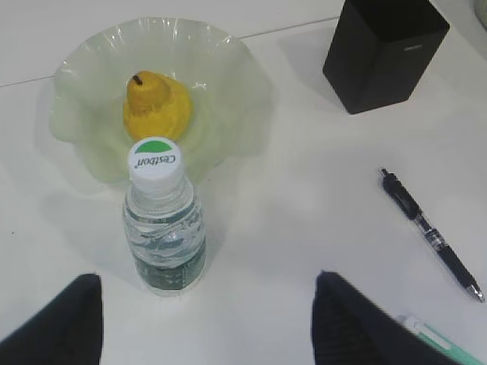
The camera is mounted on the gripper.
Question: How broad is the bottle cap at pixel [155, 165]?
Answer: Somewhere near 0.031 meters.

